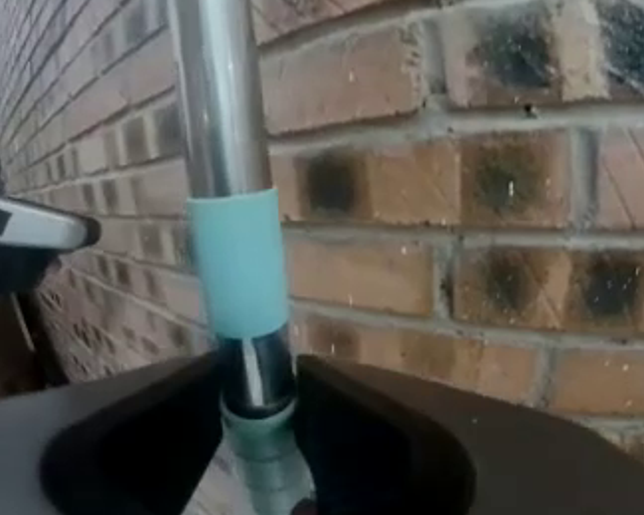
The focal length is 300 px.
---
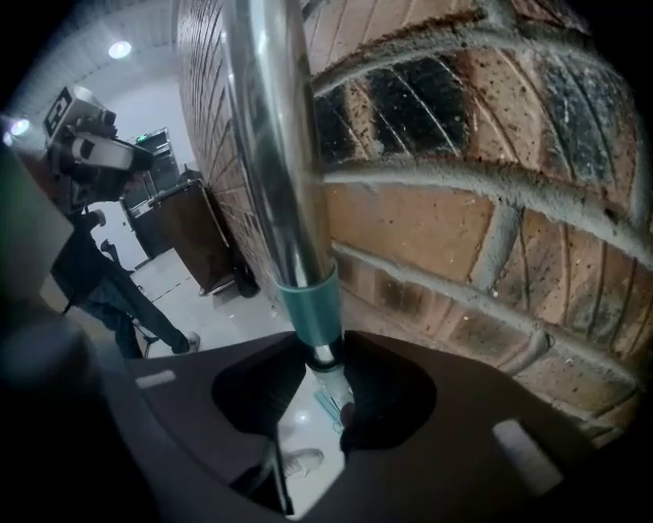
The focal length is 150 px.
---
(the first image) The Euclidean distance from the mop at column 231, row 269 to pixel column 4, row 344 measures 1559 mm.
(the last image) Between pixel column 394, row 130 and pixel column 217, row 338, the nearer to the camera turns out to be pixel column 394, row 130.
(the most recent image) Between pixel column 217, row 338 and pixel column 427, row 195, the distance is 1641 mm.
